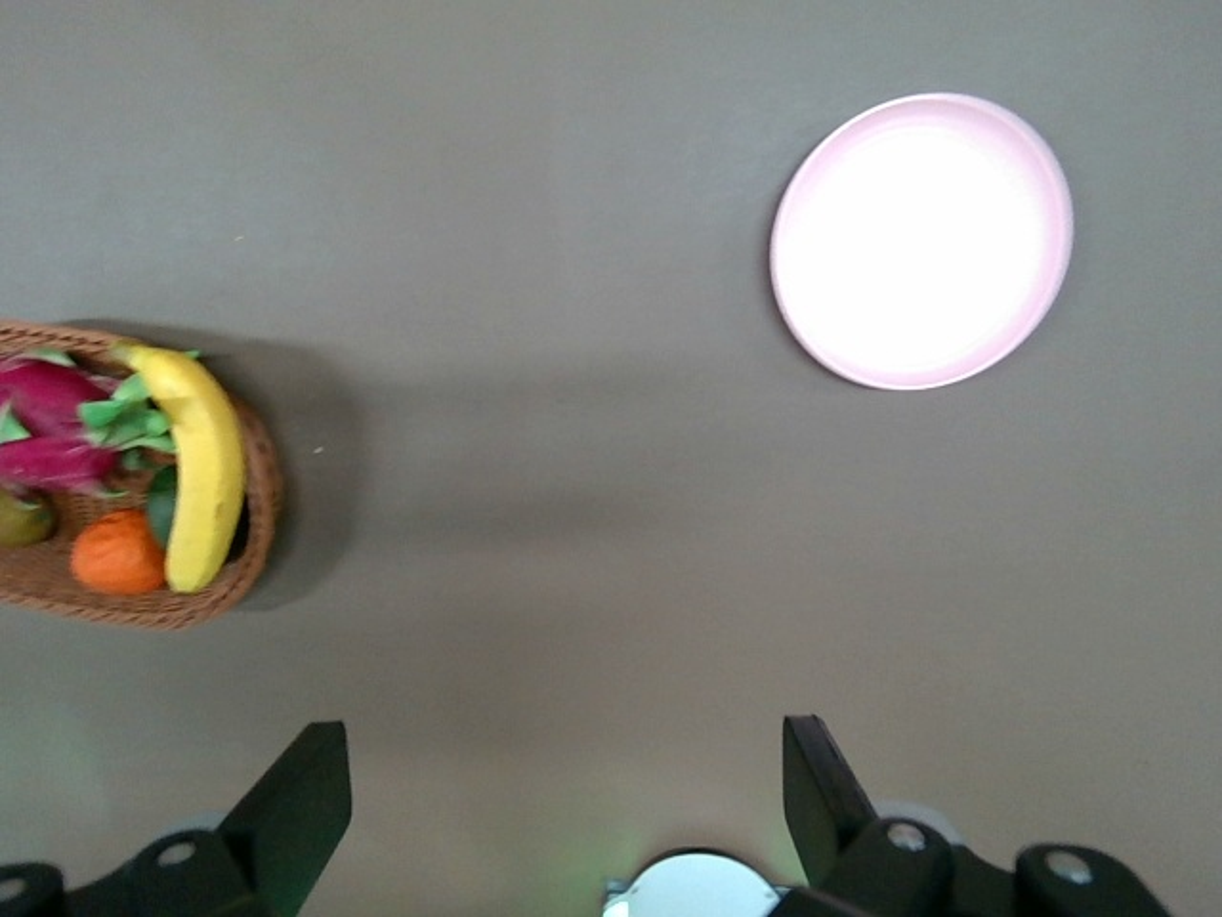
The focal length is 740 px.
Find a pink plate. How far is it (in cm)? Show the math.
Location: (923, 234)
Endpoints: (772, 241), (1072, 241)
Size in pixels = 1072 - 772 = 300 px
True size ≈ 20.1 cm
Depth = focal length × true size / size in pixels = 740 × 20.1 / 300 = 49.6 cm
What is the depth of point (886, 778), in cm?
64.4
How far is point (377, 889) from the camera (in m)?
0.745
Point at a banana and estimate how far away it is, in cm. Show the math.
Location: (205, 428)
Endpoints: (167, 351), (219, 570)
Size in pixels = √((219 - 167)² + (570 - 351)²) = 225 px
True size ≈ 16.7 cm
Depth = focal length × true size / size in pixels = 740 × 16.7 / 225 = 54.9 cm
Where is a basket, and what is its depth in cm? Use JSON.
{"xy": [35, 581], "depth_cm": 63.2}
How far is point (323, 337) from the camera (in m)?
0.599
